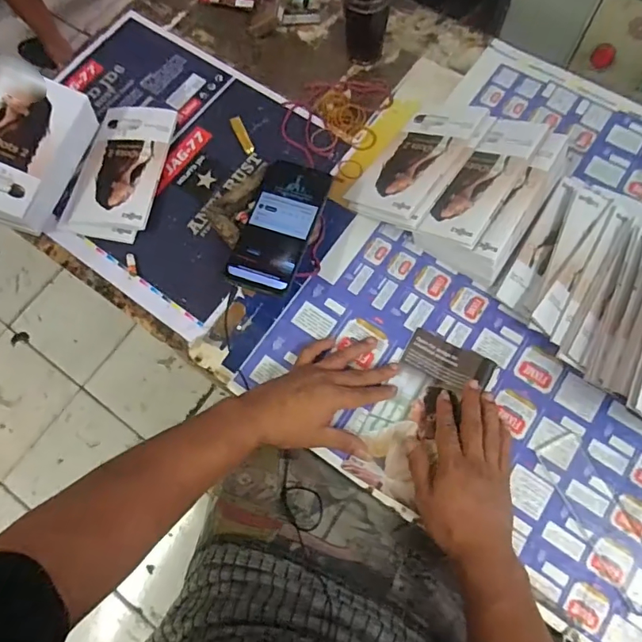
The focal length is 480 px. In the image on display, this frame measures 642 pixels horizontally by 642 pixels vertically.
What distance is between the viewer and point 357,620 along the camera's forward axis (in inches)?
16.21

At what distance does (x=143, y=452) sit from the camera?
39.8 centimetres

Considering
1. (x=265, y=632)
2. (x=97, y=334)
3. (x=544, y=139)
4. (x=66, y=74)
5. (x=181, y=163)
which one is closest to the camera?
(x=265, y=632)

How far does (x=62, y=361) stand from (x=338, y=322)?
41.55 inches

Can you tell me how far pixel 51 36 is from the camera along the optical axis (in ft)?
4.990

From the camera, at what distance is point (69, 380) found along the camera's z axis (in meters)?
1.290

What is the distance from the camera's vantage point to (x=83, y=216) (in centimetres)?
59.8

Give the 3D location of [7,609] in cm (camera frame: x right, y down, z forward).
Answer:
(-19.1, 17.6, 29.2)

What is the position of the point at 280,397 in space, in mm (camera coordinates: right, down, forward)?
(-39, 74, 460)

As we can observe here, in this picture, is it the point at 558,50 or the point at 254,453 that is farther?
the point at 558,50

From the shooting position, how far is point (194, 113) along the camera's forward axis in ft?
2.144

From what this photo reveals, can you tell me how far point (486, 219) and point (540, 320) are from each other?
123mm

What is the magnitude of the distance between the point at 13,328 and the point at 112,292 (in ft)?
3.324

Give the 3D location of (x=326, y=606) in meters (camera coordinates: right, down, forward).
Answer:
(0.005, 0.251, 0.418)

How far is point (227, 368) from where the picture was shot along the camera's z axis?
1.768 ft

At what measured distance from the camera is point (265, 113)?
0.641m

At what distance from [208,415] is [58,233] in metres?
0.339

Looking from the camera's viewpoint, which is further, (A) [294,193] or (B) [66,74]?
(B) [66,74]

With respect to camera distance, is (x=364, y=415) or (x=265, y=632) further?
(x=364, y=415)

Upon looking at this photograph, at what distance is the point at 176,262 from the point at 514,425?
0.430 meters

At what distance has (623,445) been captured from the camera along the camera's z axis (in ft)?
1.606

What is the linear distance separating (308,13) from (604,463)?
69.0 centimetres

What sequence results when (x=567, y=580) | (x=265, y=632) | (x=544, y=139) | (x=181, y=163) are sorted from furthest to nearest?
(x=181, y=163) > (x=544, y=139) > (x=567, y=580) > (x=265, y=632)
